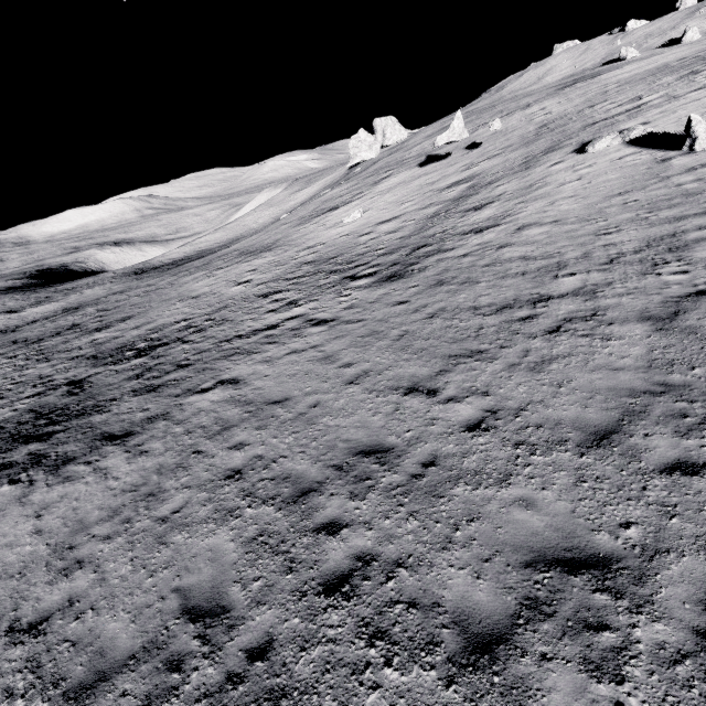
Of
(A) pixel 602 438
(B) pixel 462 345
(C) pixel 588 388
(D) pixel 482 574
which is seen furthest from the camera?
(B) pixel 462 345

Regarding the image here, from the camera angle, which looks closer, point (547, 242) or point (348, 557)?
point (348, 557)

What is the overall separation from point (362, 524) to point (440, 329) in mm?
7141

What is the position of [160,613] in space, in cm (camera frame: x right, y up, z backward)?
(-330, -447, -605)

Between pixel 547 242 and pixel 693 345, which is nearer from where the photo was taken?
pixel 693 345

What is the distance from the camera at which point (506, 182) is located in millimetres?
22312

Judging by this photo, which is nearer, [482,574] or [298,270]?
[482,574]

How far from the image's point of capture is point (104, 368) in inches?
746

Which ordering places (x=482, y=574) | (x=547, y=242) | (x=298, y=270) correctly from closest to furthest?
(x=482, y=574) → (x=547, y=242) → (x=298, y=270)

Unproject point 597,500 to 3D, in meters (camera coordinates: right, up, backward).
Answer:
(3.80, -2.29, -5.50)

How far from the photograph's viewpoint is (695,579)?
4.32 meters

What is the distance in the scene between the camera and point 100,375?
715 inches

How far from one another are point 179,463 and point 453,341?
8.64 meters

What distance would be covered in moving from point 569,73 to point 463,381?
104022 millimetres

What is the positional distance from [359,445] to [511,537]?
3.69m

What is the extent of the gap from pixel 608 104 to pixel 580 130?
5.11 meters

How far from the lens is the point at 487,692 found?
158 inches

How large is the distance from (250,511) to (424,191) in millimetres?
27907

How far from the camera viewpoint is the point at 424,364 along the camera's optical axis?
10.2m

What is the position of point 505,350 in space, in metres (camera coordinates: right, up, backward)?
(4.16, 0.08, -9.61)

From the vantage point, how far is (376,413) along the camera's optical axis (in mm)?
9047

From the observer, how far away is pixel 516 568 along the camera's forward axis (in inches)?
197

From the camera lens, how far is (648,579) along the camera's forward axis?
14.6 ft
